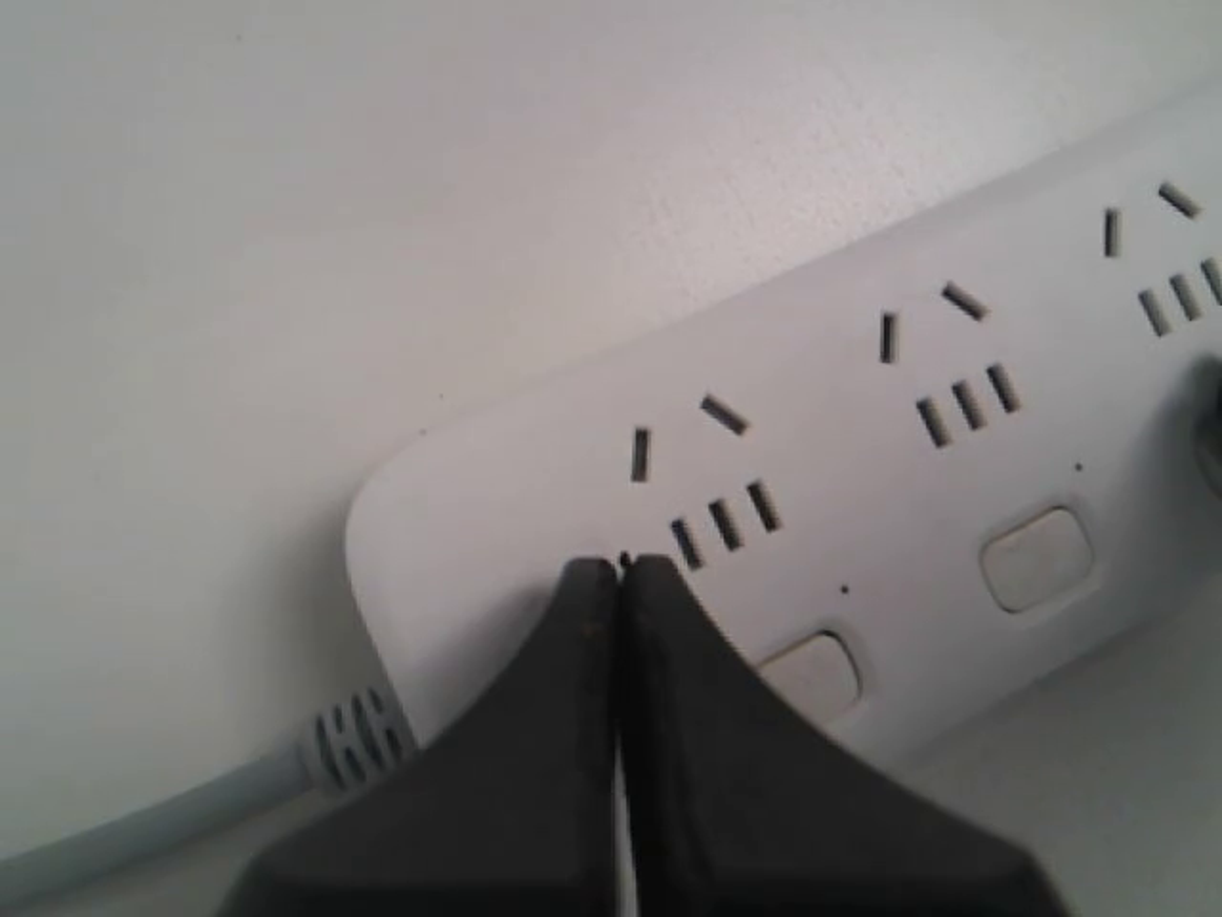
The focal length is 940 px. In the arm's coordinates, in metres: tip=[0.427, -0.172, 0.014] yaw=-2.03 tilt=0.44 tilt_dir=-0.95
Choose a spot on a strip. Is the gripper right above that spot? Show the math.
Strip: pixel (518, 480)
Where the gripper would land: (568, 612)
Error right in the image ~ -0.012 m
Error up in the image ~ 0.023 m
Image right, in the arm's axes = (cos(yaw), sin(yaw)) = (cos(-2.03), sin(-2.03)) = (-0.443, -0.896)
Image up, in the arm's axes = (-sin(yaw), cos(yaw)) = (0.896, -0.443)
Move = error right * image right + error up * image up = -0.012 * (-0.443, -0.896) + 0.023 * (0.896, -0.443) = (0.026, 0.001) m
Target = tip + move = (0.427, -0.172) + (0.026, 0.001) = (0.453, -0.171) m
Length of the move = sqrt(0.026**2 + 0.001**2) = 0.026 m
Lined up (within 0.02 m)? 0.026 >= 0.02, so no
